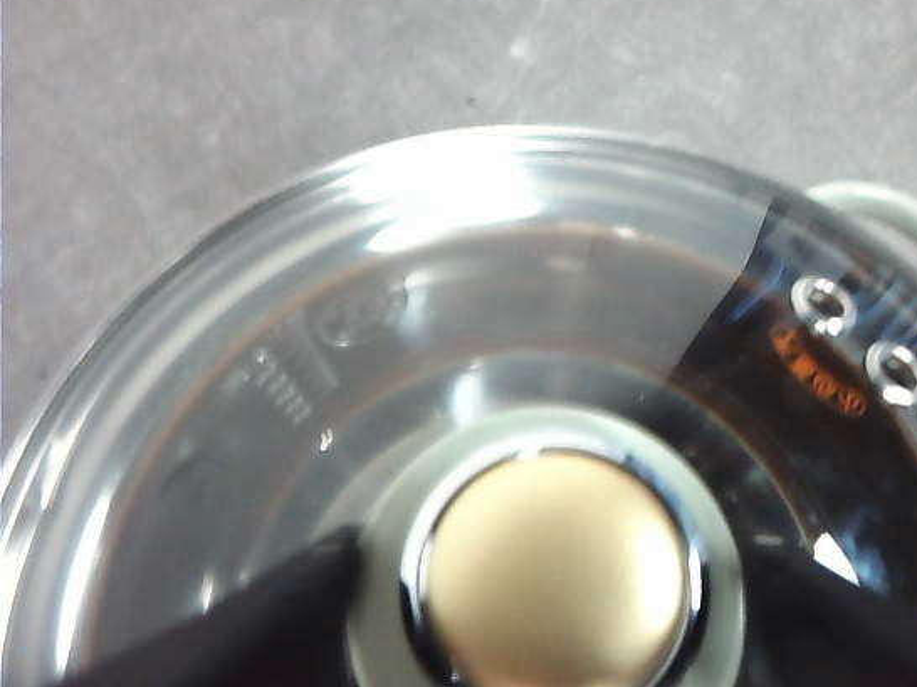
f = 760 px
**Up or down from the gripper's aim in the wrist cam: how far to the lid at (304, 393) in inches? Digits only. Use signs: + is up.**
+0.2

**Still short of the lid at (304, 393) after the jaws advance 1.2 inches straight ahead?**
yep

